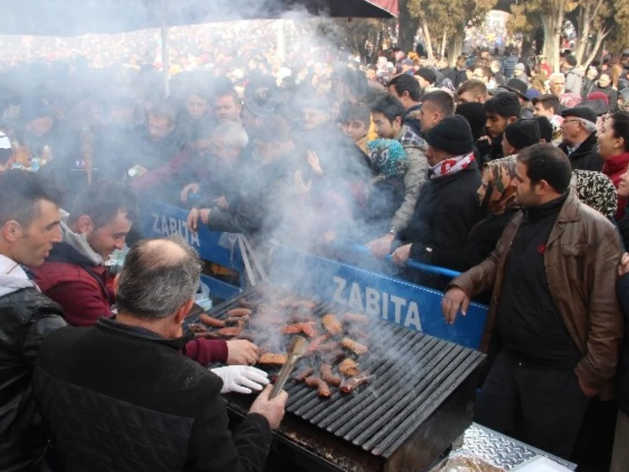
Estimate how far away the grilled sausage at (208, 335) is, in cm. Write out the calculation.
Opposite edges: (194, 334), (220, 336)
Real size ~ 14.4 cm
Apparent size = sqrt((220 - 194)**2 + (336 - 334)**2) = 26 px
Focal length ~ 570 px
Distance = focal length * real size / apparent size = 570 * 14.4 / 26 = 315.7 cm
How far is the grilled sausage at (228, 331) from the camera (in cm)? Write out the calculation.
Opposite edges: (217, 332), (242, 331)
Real size ~ 13.3 cm
Apparent size = sqrt((242 - 217)**2 + (332 - 331)**2) = 25 px
Distance = focal length * real size / apparent size = 570 * 13.3 / 25 = 303.2 cm
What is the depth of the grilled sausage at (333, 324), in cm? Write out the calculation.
Opposite edges: (325, 314), (339, 334)
Real size ~ 13.8 cm
Apparent size = sqrt((339 - 325)**2 + (334 - 314)**2) = 24 px
Distance = focal length * real size / apparent size = 570 * 13.8 / 24 = 327.8 cm
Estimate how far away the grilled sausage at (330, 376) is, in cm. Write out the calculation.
Opposite edges: (320, 365), (339, 386)
Real size ~ 13.7 cm
Apparent size = sqrt((339 - 320)**2 + (386 - 365)**2) = 28 px
Distance = focal length * real size / apparent size = 570 * 13.7 / 28 = 278.9 cm
